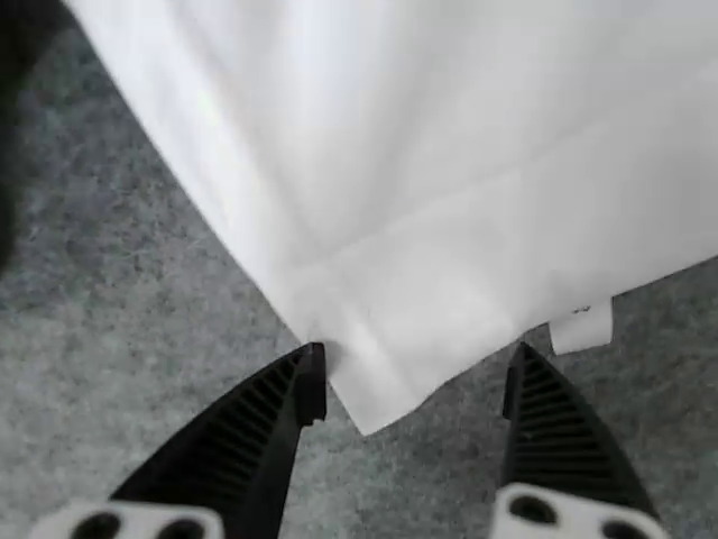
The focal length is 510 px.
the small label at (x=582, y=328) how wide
The small label at (x=582, y=328): about 1.5 centimetres.
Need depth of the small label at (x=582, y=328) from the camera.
The camera is 13.1 centimetres from the small label at (x=582, y=328).
